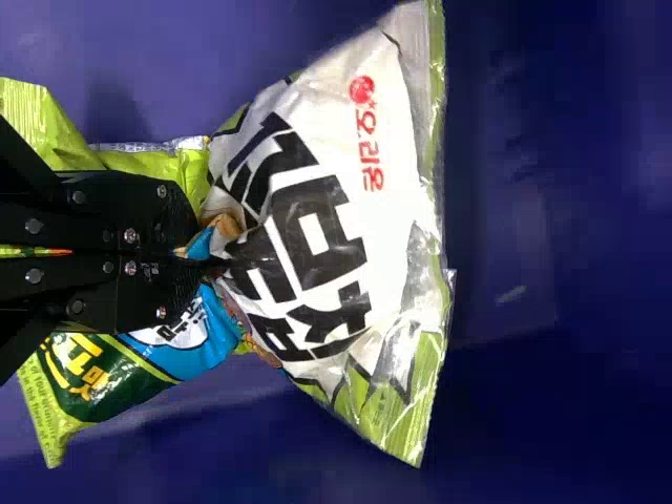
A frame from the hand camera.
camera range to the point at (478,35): 20.4 cm
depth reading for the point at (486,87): 20.6 cm
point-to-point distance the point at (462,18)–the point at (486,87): 3.6 cm
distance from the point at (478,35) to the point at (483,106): 3.5 cm
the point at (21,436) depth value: 22.2 cm
